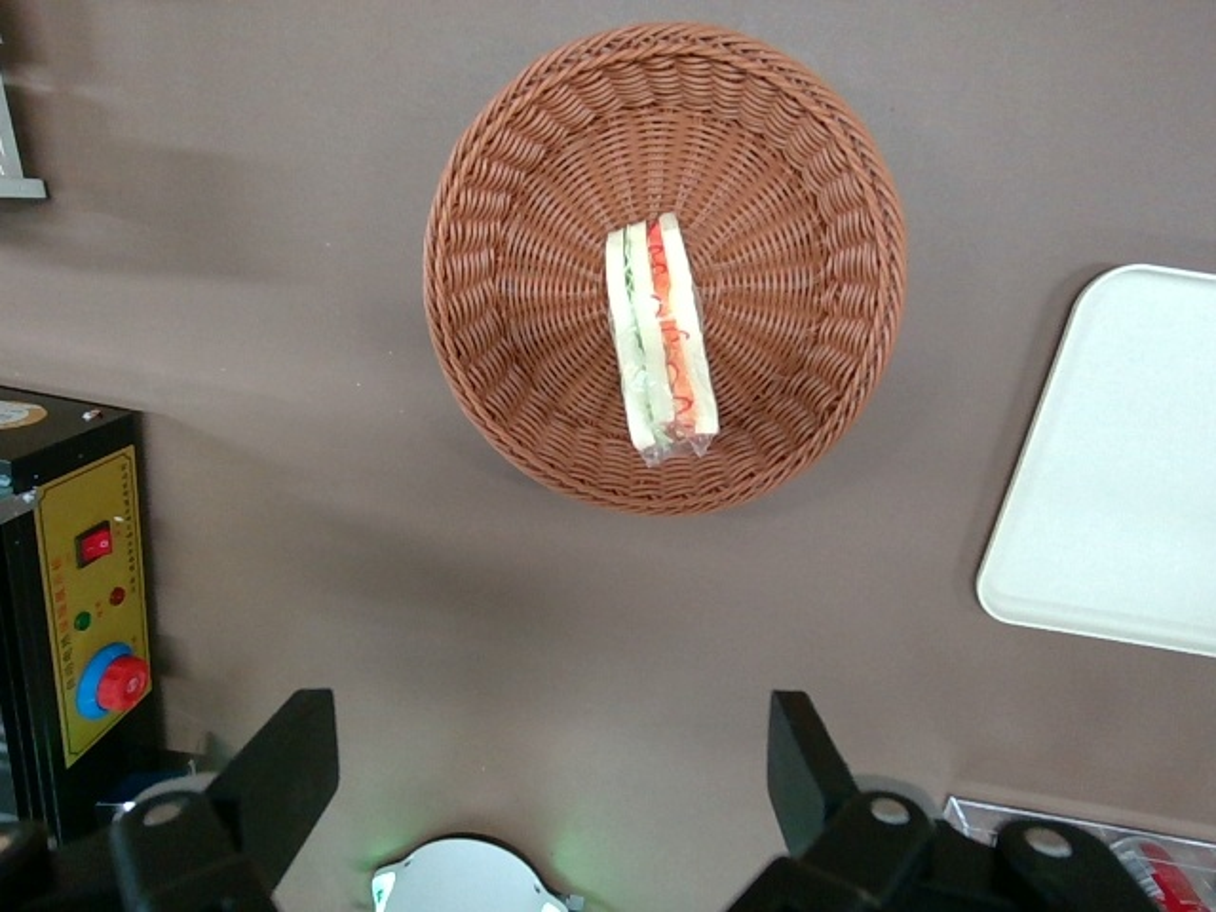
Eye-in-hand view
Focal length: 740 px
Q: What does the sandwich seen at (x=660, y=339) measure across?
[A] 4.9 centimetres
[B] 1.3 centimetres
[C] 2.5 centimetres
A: A
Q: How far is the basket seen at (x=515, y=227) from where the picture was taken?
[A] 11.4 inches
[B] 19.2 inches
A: B
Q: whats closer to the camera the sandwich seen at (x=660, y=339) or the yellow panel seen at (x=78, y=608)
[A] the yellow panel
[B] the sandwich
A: B
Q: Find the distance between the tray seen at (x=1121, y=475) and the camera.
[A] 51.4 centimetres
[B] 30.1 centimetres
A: A
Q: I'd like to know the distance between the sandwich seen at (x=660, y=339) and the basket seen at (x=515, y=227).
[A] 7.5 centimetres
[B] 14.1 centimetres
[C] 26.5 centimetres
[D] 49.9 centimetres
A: B
